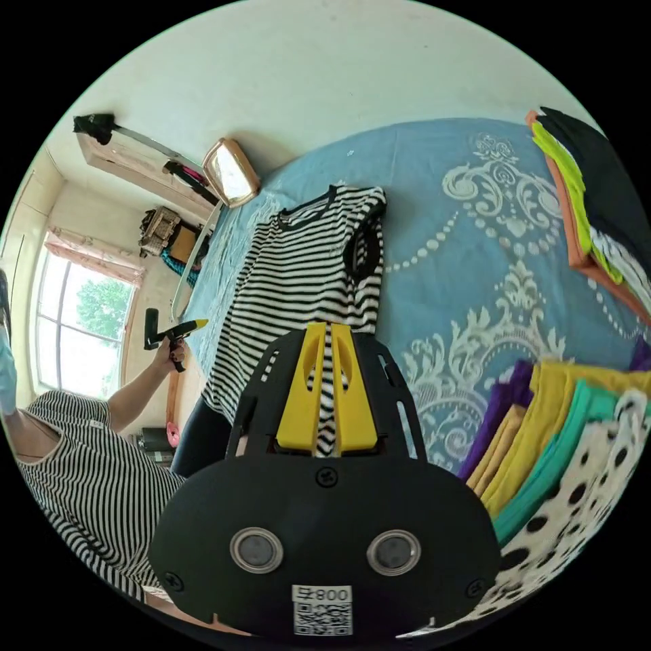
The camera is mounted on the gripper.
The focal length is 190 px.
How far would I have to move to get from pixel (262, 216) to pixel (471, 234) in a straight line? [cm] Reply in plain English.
The direct distance between pixel (262, 216) and pixel (471, 234) works out to 76.8 cm.
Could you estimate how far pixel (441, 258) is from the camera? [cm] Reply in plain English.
Seen from the camera, pixel (441, 258) lies at a depth of 25.7 cm.
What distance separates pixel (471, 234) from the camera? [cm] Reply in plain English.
Looking through the camera, pixel (471, 234) is about 23.0 cm away.
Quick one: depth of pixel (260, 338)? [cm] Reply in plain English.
Looking through the camera, pixel (260, 338) is about 48.5 cm away.
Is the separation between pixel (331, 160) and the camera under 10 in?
No.
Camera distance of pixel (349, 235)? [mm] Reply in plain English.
Pixel (349, 235) has a depth from the camera of 362 mm.
